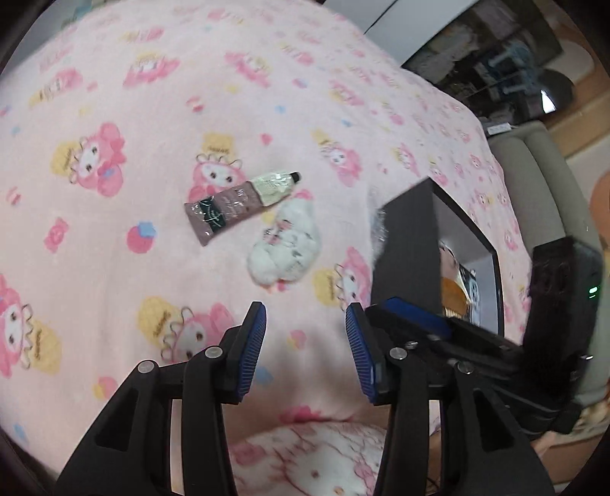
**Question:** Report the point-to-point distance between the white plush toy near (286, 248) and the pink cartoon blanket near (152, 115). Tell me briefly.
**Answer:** It comes to 0.229 m.

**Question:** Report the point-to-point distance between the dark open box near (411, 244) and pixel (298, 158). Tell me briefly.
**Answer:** It comes to 0.189 m.

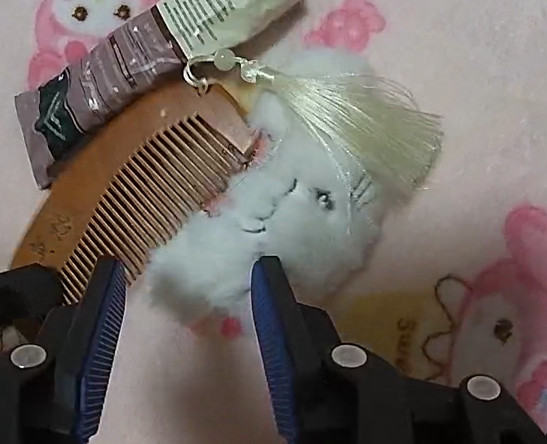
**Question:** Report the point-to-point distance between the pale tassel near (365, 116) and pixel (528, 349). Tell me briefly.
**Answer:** It comes to 0.099 m.

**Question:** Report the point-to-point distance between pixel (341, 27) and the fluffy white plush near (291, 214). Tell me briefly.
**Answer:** It comes to 0.070 m.

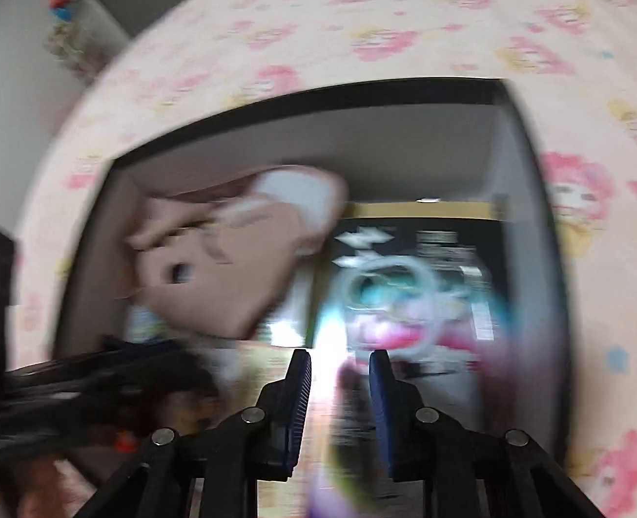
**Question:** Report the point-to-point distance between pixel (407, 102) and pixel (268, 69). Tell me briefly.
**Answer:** It comes to 0.289 m.

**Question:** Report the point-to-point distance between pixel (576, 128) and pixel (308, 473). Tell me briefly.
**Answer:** It comes to 0.332 m.

